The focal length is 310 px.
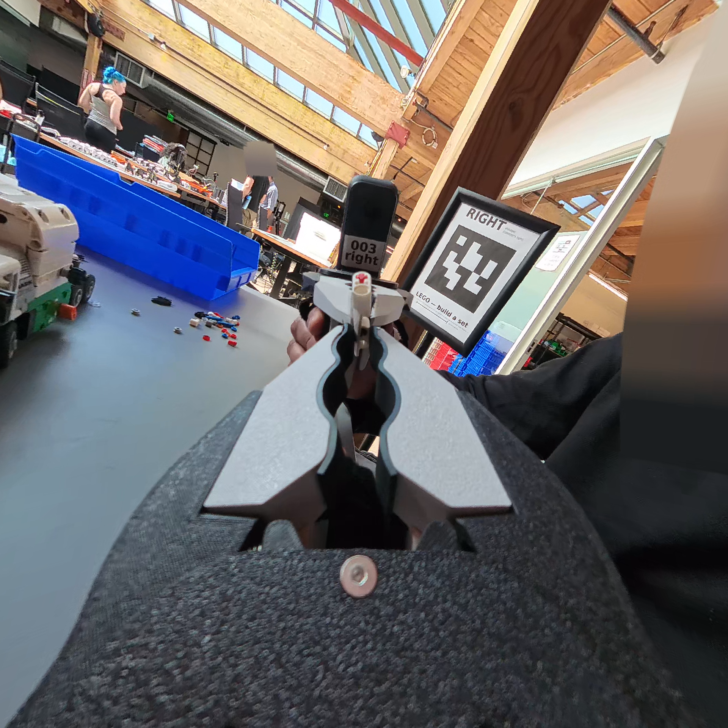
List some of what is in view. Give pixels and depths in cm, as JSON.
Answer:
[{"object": "blue bin", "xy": [138, 220], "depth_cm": 43.4}, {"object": "thin white lego beam", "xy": [361, 301], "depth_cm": 12.4}, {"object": "red pin", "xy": [360, 279], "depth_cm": 12.2}, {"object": "part-built lego truck", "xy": [31, 256], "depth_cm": 19.1}]

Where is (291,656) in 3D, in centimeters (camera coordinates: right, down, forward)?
(-1.0, 4.0, 4.2)

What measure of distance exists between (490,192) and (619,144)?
7.527 feet

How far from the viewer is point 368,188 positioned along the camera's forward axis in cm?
25.7

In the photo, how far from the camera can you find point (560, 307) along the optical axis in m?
2.18

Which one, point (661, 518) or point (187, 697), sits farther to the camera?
point (661, 518)

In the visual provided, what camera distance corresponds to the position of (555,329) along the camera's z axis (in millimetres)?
4460

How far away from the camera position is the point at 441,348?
3.74m

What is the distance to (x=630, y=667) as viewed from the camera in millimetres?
43

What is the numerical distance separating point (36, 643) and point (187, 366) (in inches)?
8.75

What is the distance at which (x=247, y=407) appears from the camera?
0.09 m

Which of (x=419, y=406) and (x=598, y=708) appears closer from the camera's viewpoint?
(x=598, y=708)

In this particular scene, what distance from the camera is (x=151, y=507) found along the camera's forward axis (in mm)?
64

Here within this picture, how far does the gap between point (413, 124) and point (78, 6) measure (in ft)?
18.97

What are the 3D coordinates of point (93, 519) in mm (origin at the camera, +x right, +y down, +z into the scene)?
(-127, 73, 143)

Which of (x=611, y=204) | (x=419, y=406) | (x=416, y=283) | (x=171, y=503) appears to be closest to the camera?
(x=171, y=503)

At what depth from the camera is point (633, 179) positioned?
6.467 feet

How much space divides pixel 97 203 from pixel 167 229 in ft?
0.30
